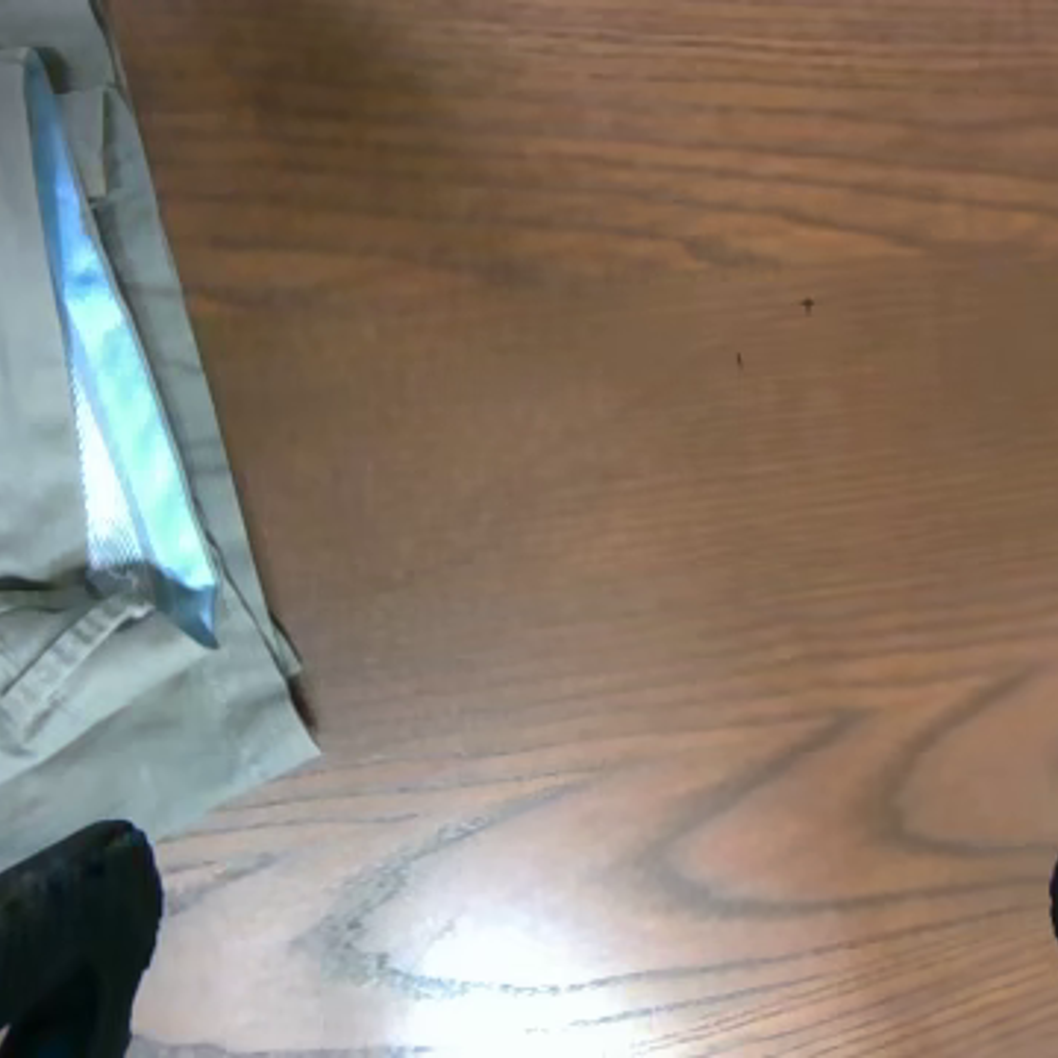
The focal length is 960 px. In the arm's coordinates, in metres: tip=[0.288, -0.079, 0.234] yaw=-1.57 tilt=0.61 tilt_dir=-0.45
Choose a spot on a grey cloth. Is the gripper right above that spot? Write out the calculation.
Grey cloth: pixel (148, 724)
Going straight down, the gripper lands at: (396, 683)
Error right in the picture ≈ -0.074 m
Error up in the picture ≈ -0.010 m
Picture right, in the arm's axes = (cos(yaw), sin(yaw)) = (cos(-1.57), sin(-1.57)) = (0.001, -1.000)
Picture up, in the arm's axes = (-sin(yaw), cos(yaw)) = (1.000, 0.001)
Move = error right · picture right + error up · picture up = -0.074 · (0.001, -1.000) + (-0.010) · (1.000, 0.001) = (-0.010, 0.074) m
New position = tip + move = (0.288, -0.079) + (-0.010, 0.074) = (0.278, -0.005) m
Distance to move = √((-0.010)² + 0.074²) = 0.075 m
Lined up (within 0.02 m)? 0.075 ≥ 0.02, so no
